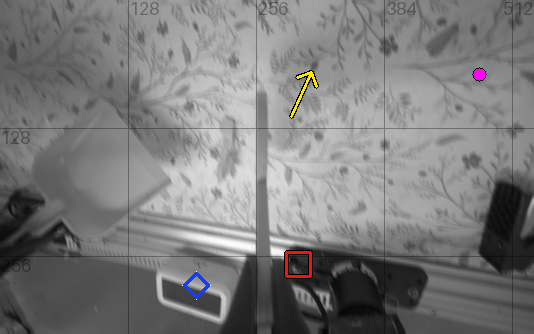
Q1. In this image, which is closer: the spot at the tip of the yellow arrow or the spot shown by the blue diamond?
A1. the spot at the tip of the yellow arrow

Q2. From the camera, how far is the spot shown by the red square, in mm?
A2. around 318 millimeters

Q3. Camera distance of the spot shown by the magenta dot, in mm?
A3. around 197 millimeters

